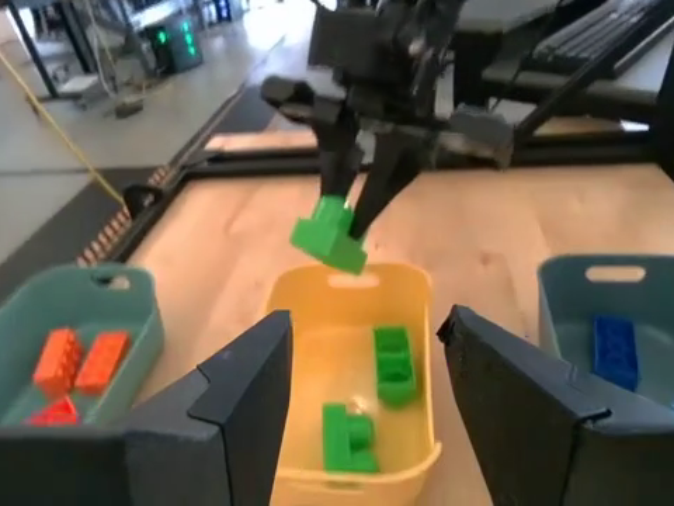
the blue block at (614, 360) less than 30 inches from the end effector fingertips
Yes.
the orange block at (106, 356) less than 11 inches from the end effector fingertips
No.
the yellow bin at (340, 304) less than 32 inches from the end effector fingertips
Yes.
